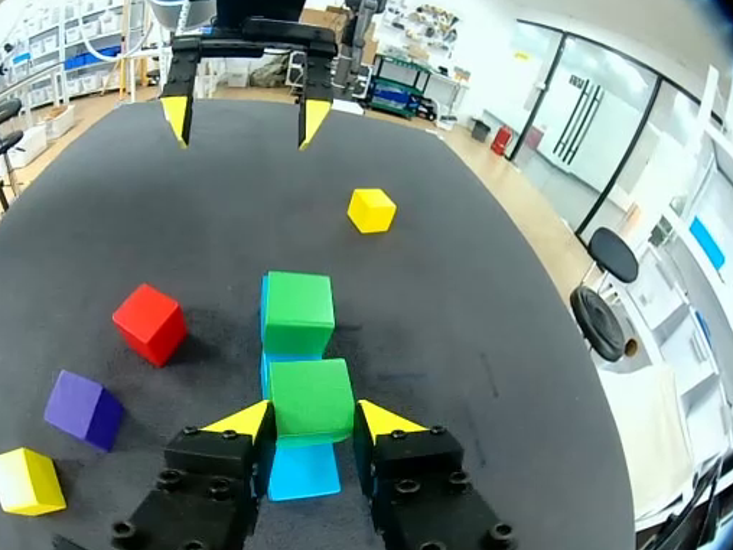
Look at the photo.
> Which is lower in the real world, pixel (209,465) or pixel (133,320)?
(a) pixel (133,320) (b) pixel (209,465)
(a)
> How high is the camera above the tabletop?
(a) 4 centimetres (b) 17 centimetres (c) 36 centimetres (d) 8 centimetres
(b)
